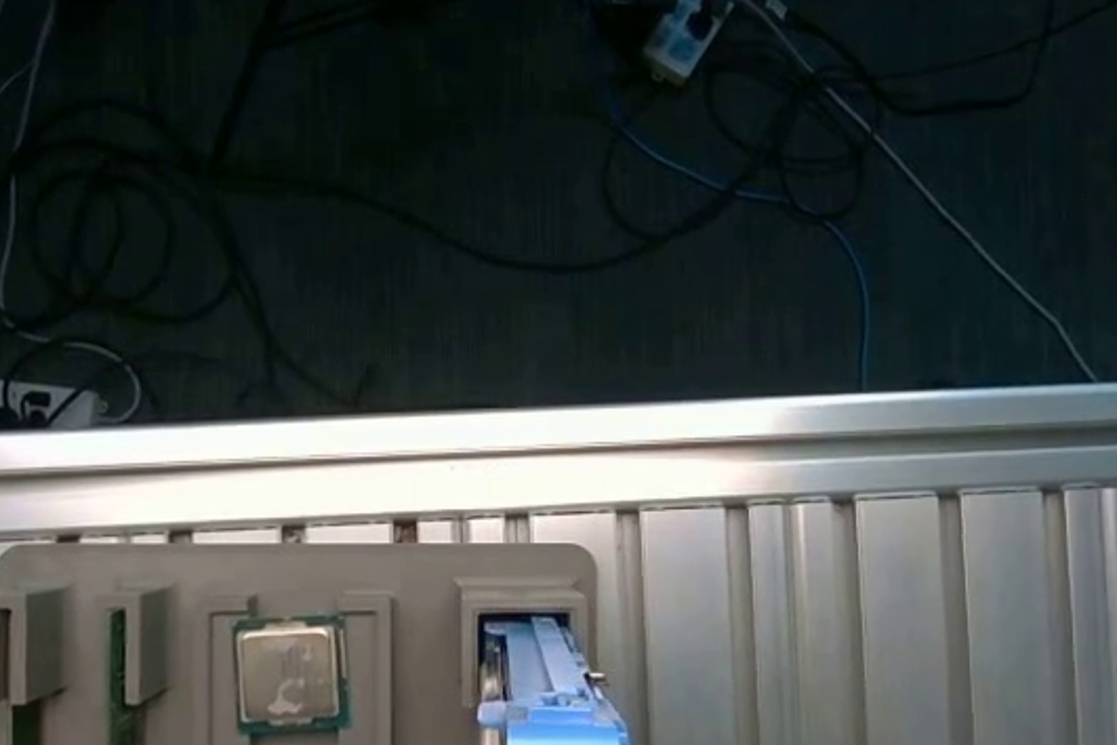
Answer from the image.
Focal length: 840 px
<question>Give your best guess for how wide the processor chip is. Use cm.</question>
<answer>3.5</answer>
